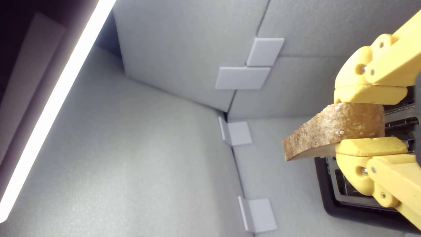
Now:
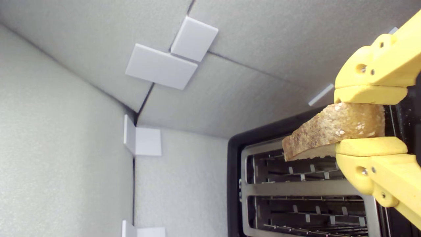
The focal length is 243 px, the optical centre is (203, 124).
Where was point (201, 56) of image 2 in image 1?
[273, 60]
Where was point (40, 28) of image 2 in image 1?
[157, 77]
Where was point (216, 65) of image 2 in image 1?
[287, 63]
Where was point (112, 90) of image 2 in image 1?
[207, 102]
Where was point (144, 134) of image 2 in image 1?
[235, 127]
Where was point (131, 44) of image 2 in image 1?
[216, 68]
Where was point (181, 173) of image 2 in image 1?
[271, 155]
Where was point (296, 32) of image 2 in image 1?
[359, 18]
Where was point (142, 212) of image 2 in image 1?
[247, 188]
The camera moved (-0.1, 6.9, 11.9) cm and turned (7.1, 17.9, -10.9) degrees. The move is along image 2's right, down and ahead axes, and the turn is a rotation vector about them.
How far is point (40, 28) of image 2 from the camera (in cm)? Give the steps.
In image 1: (157, 77)
Lens distortion: small
With the camera's turn undone = (157, 77) rotated by (-7.1, -17.9, 10.9) degrees = (81, 88)
Shift in y = 88 - 28 = 60 px
Pixels from centre = 88 - 124 = -36 px
Depth = (focal length · move down - pixels from centre · move ahead) / shift = (243 · 6.9 - (-36) · 11.9) / 60 = (1676.7 - (-428.4)) / 60 = 2105.1 / 60 = 35.1 cm
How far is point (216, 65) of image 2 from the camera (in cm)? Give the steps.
In image 1: (287, 63)
Lens distortion: small
With the camera's turn undone = (287, 63) rotated by (-7.1, -17.9, 10.9) degrees = (214, 106)
Shift in y = 106 - 65 = 41 px
Pixels from centre = 106 - 124 = -18 px
Depth = (focal length · move down - pixels from centre · move ahead) / shift = (243 · 6.9 - (-18) · 11.9) / 41 = (1676.7 - (-214.2)) / 41 = 1890.9 / 41 = 46.1 cm
